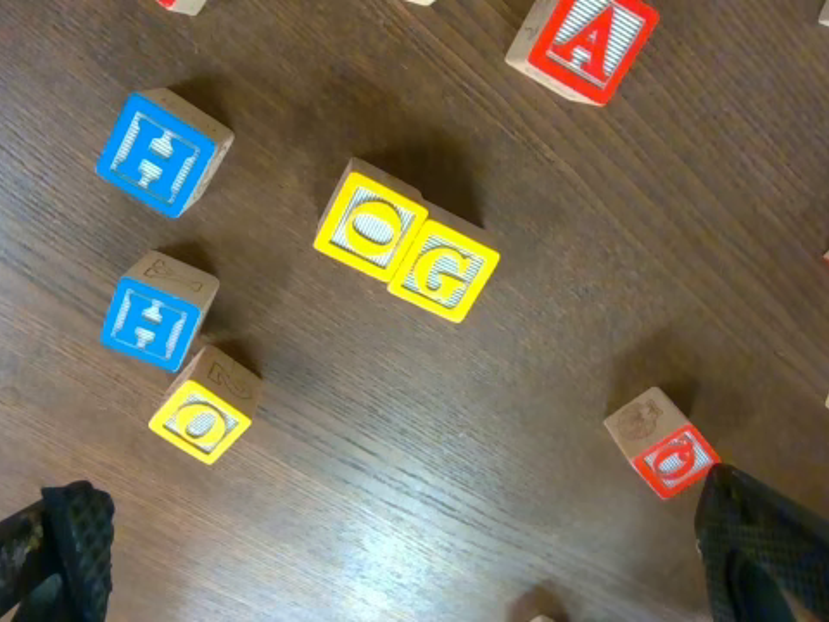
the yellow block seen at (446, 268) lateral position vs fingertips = right: 22 millimetres
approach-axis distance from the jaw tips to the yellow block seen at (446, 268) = 116 millimetres
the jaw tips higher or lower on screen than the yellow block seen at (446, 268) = lower
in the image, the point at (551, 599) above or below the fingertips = below
